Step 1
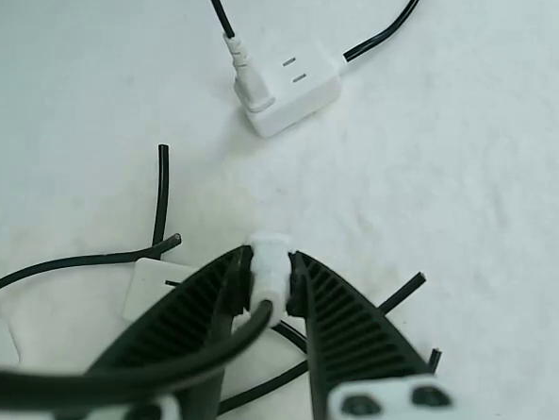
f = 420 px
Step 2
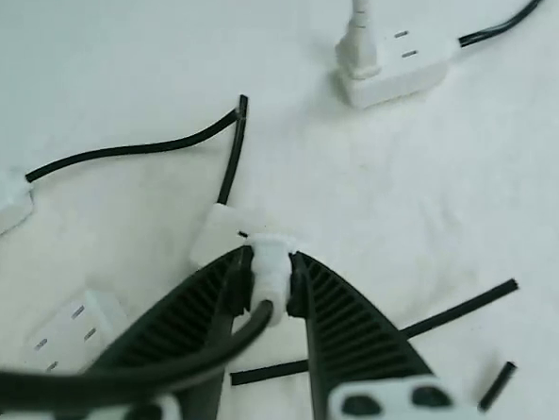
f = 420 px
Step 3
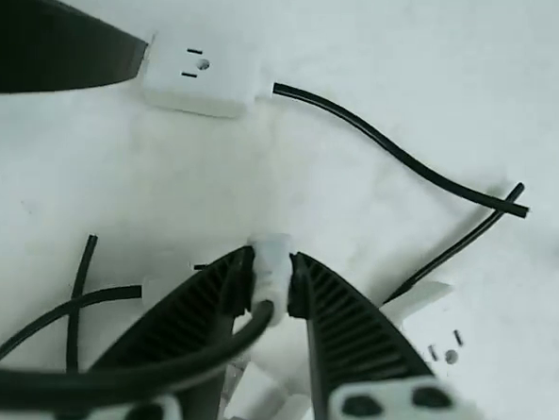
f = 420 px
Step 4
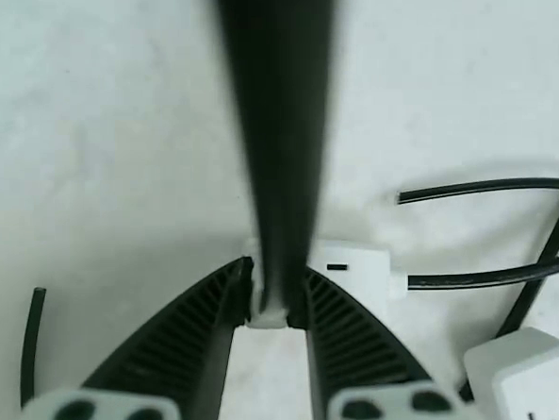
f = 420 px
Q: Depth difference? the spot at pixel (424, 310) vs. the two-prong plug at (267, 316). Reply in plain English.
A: Seen from the camera, the spot at pixel (424, 310) lies further off than the two-prong plug at (267, 316) by about 1.1 in.
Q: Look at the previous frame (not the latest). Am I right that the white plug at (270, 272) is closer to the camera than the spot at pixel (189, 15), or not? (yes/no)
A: yes
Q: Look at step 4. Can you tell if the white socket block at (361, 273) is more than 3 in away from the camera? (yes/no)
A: yes
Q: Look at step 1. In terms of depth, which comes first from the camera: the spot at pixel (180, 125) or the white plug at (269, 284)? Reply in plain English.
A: The spot at pixel (180, 125) and the white plug at (269, 284) differ in depth, and the closer of them is the white plug at (269, 284).
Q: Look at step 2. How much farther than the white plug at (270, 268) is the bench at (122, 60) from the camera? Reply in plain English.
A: Depth-wise, the bench at (122, 60) exceeds the white plug at (270, 268) by 5.0 in.
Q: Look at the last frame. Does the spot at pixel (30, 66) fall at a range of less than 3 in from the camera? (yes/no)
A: no
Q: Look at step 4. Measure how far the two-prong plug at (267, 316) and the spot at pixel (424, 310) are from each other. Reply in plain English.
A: Taking depth into account, the two-prong plug at (267, 316) and the spot at pixel (424, 310) are 2.5 in apart.
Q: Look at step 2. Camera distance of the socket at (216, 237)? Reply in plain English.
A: The camera sees the socket at (216, 237) at a depth of 7.0 in.
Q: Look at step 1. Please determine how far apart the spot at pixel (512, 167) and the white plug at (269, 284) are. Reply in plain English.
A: In the real scene, the spot at pixel (512, 167) and the white plug at (269, 284) are separated by 4.9 in, point to point.
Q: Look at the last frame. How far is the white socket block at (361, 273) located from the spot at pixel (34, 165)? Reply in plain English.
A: Between the white socket block at (361, 273) and the spot at pixel (34, 165), the distance is 4.8 in.
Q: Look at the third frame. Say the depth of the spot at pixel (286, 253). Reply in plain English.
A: The distance from the camera to the spot at pixel (286, 253) is 5.3 in.
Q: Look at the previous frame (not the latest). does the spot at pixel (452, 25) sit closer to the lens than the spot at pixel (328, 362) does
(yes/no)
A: no
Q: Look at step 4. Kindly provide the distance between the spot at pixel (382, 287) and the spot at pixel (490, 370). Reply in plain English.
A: The vector from the spot at pixel (382, 287) to the spot at pixel (490, 370) has a length of 1.6 in.
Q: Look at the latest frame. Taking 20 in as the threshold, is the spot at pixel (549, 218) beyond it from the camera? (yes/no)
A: no
